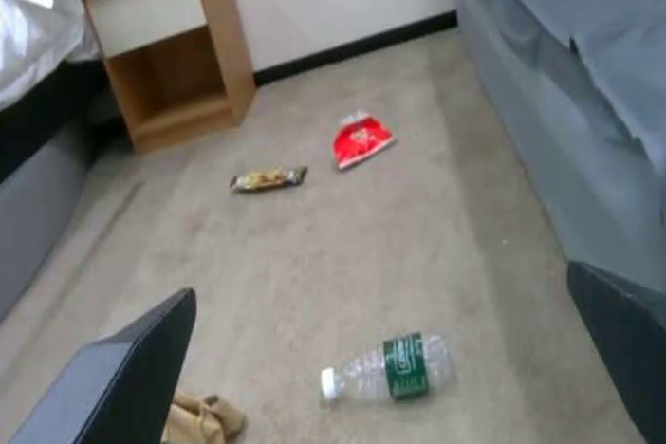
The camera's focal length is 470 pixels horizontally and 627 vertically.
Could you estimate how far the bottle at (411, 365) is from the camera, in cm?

It's roughly 61.5 cm from the lens.

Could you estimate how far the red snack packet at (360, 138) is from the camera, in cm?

It's roughly 120.4 cm from the lens.

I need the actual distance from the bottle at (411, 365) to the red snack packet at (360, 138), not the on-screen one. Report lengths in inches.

approx 26.4 in

